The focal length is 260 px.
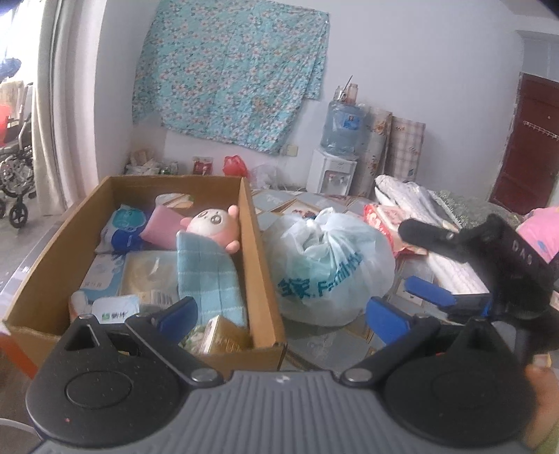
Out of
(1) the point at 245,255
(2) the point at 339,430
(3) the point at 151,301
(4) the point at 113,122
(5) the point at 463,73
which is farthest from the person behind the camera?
(5) the point at 463,73

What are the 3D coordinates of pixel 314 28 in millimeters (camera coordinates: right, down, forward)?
(229, -1523, 1445)

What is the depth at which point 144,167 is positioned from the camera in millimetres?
1662

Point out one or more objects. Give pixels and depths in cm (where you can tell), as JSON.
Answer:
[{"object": "pink plush toy", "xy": [217, 225], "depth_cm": 39.8}, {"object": "water dispenser", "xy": [335, 168]}, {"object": "floral cloth", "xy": [231, 70], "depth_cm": 157.4}, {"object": "knotted pale plastic bag", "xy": [325, 265], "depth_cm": 33.9}, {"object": "wheelchair", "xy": [14, 175]}, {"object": "red-and-white packet", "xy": [381, 220], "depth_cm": 60.2}]

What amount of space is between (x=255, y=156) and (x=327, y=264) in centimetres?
172.8

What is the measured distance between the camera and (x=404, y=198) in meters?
0.679

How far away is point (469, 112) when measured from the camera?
175.9 centimetres

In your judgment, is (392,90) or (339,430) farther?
(392,90)

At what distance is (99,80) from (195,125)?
0.815m

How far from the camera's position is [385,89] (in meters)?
1.676

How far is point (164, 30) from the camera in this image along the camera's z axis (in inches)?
52.77

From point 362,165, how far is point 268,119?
0.770 meters

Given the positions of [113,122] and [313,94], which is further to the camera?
[313,94]

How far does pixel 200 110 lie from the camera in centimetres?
169.5

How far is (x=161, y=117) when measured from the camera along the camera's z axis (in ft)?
5.482

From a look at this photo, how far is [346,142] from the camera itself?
1.718m

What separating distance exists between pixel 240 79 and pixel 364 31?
101.0 cm

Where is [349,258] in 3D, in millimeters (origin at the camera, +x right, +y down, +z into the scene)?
(91, 24, 356)
